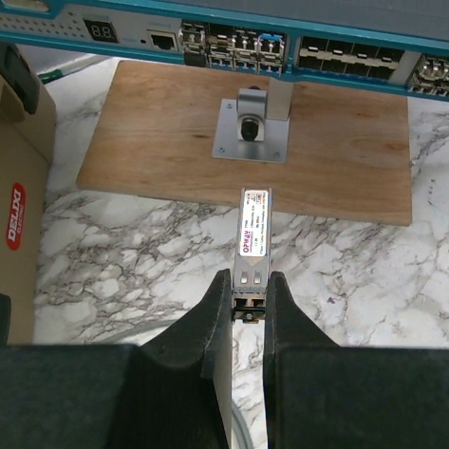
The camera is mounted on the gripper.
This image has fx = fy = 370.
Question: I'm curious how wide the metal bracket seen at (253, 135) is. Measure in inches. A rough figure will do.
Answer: 4 in

